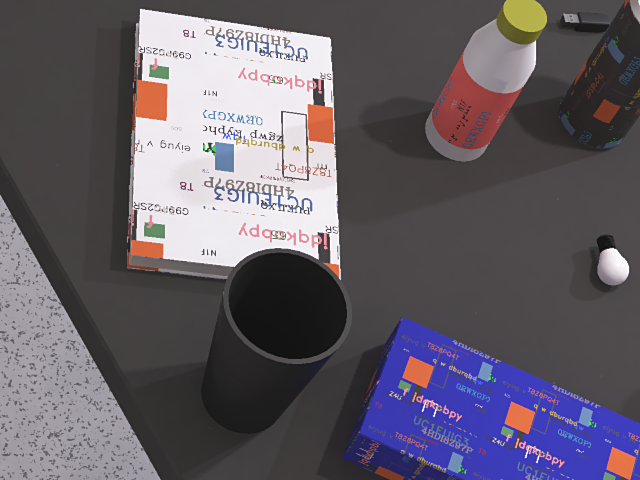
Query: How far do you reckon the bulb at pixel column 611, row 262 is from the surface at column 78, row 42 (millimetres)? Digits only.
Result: 392
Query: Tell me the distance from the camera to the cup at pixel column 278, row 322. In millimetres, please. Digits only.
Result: 1019
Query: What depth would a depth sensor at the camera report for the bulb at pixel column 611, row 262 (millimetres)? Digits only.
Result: 1149
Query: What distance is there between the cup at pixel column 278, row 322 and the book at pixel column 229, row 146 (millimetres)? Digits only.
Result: 154
